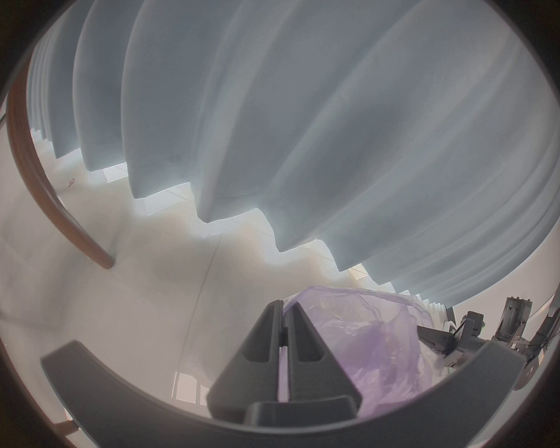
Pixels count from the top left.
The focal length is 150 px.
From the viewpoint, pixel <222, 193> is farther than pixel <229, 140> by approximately 8.3 centimetres.
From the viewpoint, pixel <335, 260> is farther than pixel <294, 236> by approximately 12.1 centimetres.
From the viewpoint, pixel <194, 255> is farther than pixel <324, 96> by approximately 11.2 centimetres.
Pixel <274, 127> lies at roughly 18.9 centimetres from the camera.
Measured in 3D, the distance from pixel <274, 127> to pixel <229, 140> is 6.7 centimetres.
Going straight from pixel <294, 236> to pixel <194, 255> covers 21.7 centimetres.
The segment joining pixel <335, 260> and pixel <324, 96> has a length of 41.3 centimetres.
